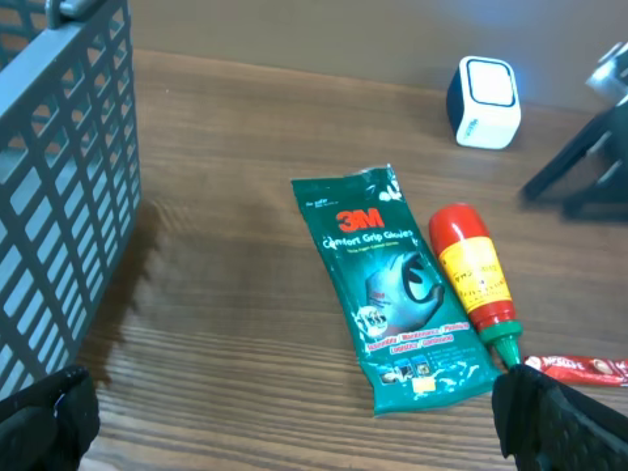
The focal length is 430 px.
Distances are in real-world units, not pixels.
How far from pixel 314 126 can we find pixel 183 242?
278 mm

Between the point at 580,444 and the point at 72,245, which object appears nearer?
the point at 580,444

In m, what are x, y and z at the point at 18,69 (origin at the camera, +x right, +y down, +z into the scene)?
(-0.143, -0.080, 0.200)

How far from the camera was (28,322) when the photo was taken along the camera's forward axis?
0.25 meters

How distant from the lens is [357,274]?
1.486 feet

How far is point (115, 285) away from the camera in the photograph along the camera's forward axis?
0.42 meters

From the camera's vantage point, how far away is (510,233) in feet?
1.82

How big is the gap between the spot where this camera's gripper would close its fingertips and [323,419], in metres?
0.30

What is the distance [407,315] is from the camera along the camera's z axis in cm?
42.5

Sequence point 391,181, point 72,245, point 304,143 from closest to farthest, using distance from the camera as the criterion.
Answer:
1. point 72,245
2. point 391,181
3. point 304,143

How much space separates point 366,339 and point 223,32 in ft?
1.78

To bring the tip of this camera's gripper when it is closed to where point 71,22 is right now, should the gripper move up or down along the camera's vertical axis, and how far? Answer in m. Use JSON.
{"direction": "up", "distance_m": 0.154}

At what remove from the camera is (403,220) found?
0.52 meters

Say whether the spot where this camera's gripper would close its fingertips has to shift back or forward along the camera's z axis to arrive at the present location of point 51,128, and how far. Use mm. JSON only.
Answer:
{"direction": "forward", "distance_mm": 137}

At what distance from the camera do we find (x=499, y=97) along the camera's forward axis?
63.2cm

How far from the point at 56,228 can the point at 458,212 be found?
15.37 inches

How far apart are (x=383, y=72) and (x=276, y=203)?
357mm

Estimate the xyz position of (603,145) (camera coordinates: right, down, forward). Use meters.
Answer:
(0.191, -0.059, 0.283)

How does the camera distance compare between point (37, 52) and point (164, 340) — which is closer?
point (37, 52)

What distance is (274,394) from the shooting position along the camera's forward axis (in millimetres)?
377

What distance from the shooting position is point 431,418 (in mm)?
386

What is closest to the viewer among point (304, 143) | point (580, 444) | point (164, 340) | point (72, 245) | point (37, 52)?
point (580, 444)

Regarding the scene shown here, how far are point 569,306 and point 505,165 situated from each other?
240 millimetres

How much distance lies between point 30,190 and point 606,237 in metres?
0.65

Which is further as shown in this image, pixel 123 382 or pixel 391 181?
pixel 391 181

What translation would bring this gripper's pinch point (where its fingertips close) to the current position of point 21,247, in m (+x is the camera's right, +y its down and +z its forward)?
(-0.158, -0.027, 0.133)

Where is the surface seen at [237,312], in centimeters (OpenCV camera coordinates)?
(-7.7, 7.6, 42.2)
